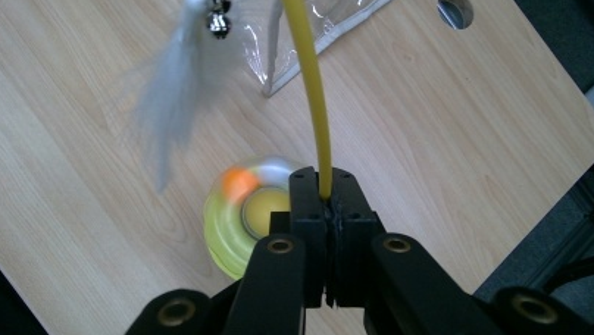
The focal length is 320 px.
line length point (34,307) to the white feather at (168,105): 19.1 centimeters
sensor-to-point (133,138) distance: 27.6 centimeters
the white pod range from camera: no white pod in this image
